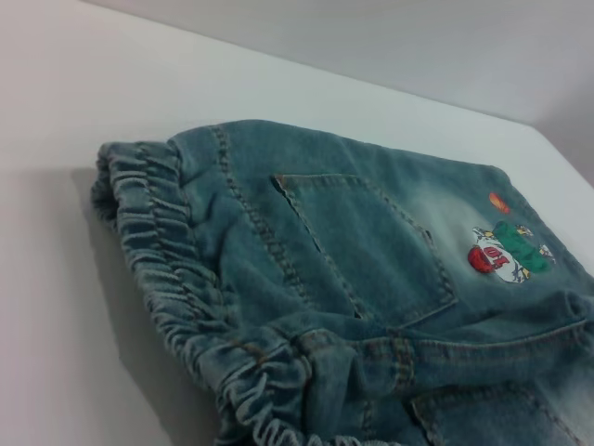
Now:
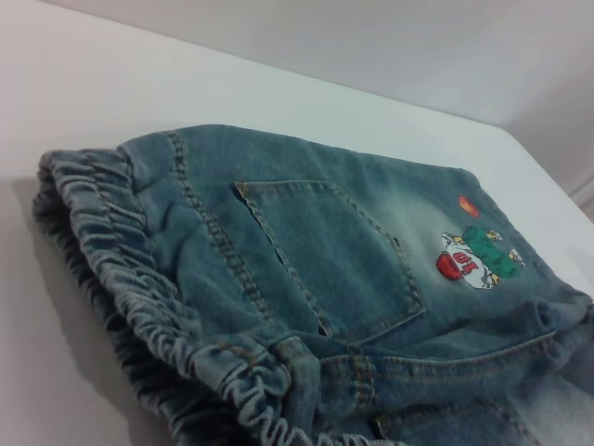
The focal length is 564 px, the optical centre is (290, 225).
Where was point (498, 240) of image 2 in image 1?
[529, 236]
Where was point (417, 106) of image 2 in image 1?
[446, 104]
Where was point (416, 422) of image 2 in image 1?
[449, 405]
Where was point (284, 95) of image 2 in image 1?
[317, 93]
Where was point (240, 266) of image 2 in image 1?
[281, 253]
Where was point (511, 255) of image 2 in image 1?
[542, 251]
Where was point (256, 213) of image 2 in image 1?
[294, 204]
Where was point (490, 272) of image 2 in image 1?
[521, 267]
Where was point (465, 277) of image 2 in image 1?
[496, 270]
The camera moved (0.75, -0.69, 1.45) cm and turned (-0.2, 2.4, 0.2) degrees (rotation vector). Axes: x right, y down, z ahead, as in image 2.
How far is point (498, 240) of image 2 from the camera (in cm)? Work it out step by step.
In image 1: (529, 236)
Lens distortion: small
With the camera's turn undone = (529, 236) rotated by (0.2, -2.4, -0.2) degrees = (502, 233)
Parallax in y = 233 - 240 = -7 px, too small to triangulate
Depth by eye ~ 54.8 cm
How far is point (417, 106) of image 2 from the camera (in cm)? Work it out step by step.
In image 1: (446, 104)
Lens distortion: small
With the camera's turn undone = (446, 104) rotated by (0.2, -2.4, -0.2) degrees = (421, 103)
Parallax in x = 421 - 417 = 4 px, too small to triangulate
Depth by eye ~ 70.1 cm
